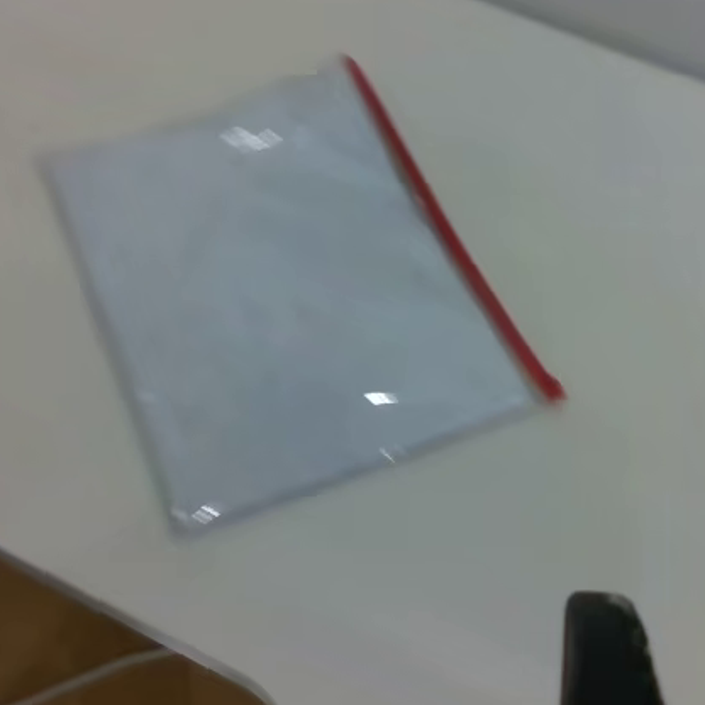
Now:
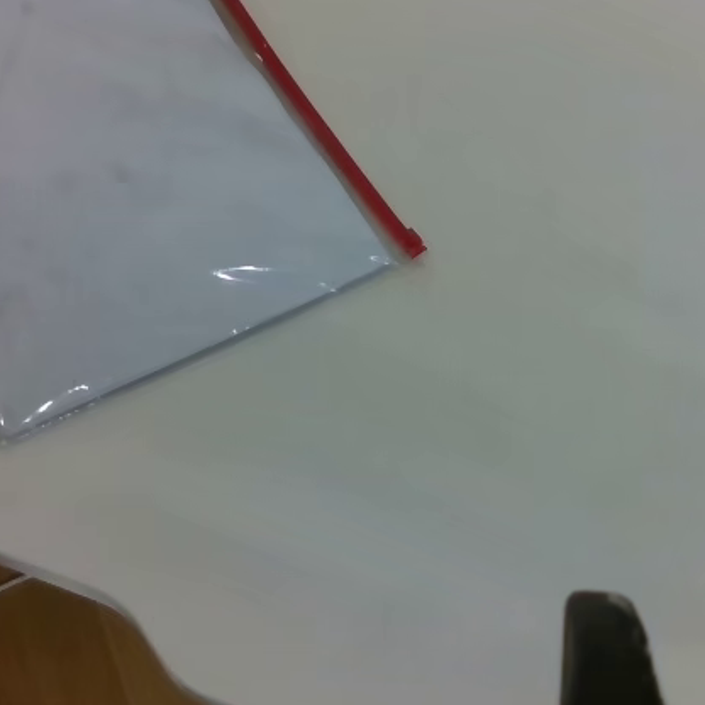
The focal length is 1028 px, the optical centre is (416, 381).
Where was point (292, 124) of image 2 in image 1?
[450, 271]
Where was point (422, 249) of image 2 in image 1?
[562, 394]
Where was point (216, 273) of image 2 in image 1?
[374, 400]
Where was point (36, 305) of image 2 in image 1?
[218, 416]
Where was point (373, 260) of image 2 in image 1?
[515, 399]
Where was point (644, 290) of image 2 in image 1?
out of view
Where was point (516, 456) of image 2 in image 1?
[638, 595]
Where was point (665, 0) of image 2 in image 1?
out of view
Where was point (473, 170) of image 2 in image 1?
[611, 324]
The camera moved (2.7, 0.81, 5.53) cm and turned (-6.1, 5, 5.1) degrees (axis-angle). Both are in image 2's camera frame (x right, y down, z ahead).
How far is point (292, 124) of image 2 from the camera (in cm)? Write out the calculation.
Match in image 1: (450, 271)
Lens distortion: small
Without the rotation = (450, 271) rotated by (6.1, -5, -5.1) degrees = (345, 160)
Parallax in x = 345 − 292 = 53 px
Pixels from centre = 345 − 416 = -71 px
Depth = (focal length × move right − pixels from centre × move ahead) / parallax = (1028 × 2.7 − (-71) × 5.53) / 53 = (2775.6 − (-392.63)) / 53 = 3168.23 / 53 = 59.8 cm
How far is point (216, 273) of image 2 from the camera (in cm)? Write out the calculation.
Match in image 1: (374, 400)
Lens distortion: small
Without the rotation = (374, 400) rotated by (6.1, -5, -5.1) degrees = (280, 298)
Parallax in x = 280 − 216 = 64 px
Pixels from centre = 280 − 416 = -136 px
Depth = (focal length × move right − pixels from centre × move ahead) / parallax = (1028 × 2.7 − (-136) × 5.53) / 64 = (2775.6 − (-752.08)) / 64 = 3527.68 / 64 = 55.1 cm
